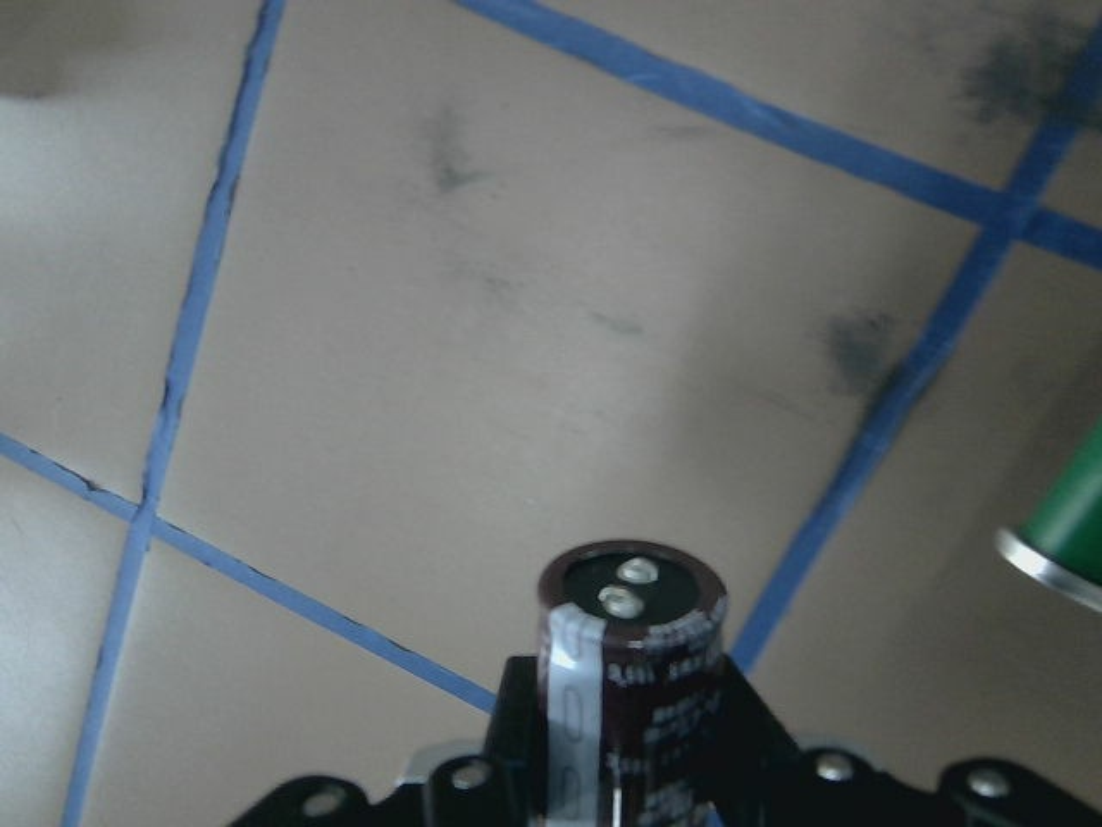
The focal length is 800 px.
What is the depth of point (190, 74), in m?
0.28
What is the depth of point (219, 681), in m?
0.35
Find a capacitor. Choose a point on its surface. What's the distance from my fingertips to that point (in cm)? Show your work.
Where the fingertips would meet: at (617, 702), depth ≈ 16.0 cm
Capacitor: at (629, 667), depth ≈ 11.5 cm
Ahead = object depth - fingertip depth = 11.5 - 16.0 = -4.5 cm
Right of the fingertips ≈ -0.2 cm
Down from the fingertips ≈ -2.1 cm
Straight-line distance = √(ahead² + right² + down²) = √((-4.5)² + (-0.2)² + (-2.1)²) = 5.0 cm
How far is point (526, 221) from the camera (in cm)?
26.6
